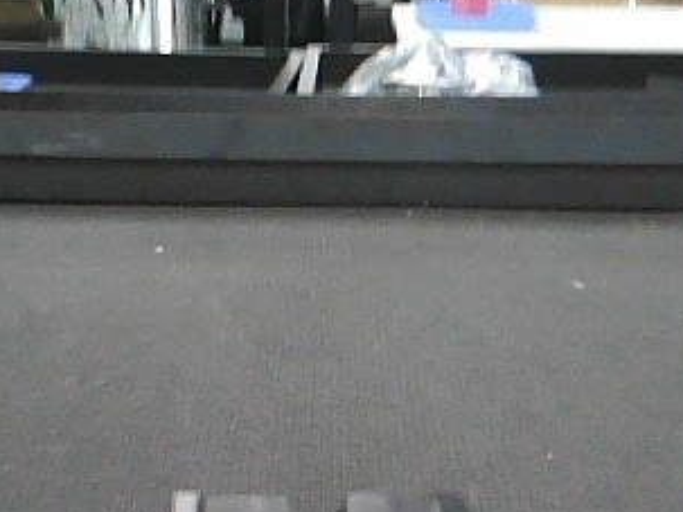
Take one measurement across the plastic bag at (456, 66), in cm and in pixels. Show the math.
Actual span: about 24.1 cm
Edges: (359, 66), (528, 66)
Apparent span = 528 - 359 = 169 px
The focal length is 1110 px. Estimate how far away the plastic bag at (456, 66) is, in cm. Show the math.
Distance from the camera = focal length * actual span / apparent span = 1110 * 24.1 / 169 = 158.3 cm
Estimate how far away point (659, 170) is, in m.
0.90
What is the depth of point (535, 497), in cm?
50.6
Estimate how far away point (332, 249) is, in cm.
82.0
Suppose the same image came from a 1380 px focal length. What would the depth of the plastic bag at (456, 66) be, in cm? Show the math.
Distance from the camera = focal length * actual span / apparent span = 1380 * 24.1 / 169 = 196.8 cm
